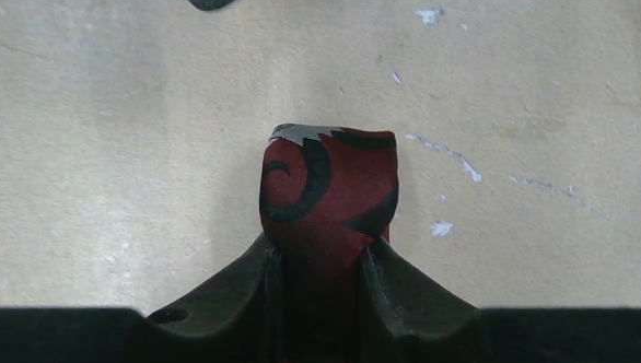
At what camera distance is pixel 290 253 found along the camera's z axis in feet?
0.375

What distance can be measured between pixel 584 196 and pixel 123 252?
0.520ft

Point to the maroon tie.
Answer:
[328, 185]

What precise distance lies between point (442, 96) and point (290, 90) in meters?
0.050

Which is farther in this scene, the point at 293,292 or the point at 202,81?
the point at 202,81

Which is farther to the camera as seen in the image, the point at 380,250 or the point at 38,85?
the point at 38,85

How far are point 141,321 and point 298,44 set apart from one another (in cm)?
12.4

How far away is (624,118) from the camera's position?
0.163 meters

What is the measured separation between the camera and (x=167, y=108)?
149 mm

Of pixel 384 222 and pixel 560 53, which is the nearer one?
pixel 384 222

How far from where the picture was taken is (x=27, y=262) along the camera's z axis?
5.98 inches

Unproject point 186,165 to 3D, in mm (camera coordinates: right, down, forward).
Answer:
(-43, -5, 152)

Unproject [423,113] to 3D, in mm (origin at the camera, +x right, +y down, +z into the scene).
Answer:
(34, -23, 157)

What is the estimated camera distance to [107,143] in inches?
5.87

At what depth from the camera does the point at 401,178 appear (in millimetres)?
159

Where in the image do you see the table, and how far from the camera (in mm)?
[50, 126], 147 mm

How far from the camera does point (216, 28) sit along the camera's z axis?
0.147 meters

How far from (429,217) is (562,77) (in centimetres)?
6.6

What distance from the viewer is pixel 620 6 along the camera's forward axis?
0.158 m
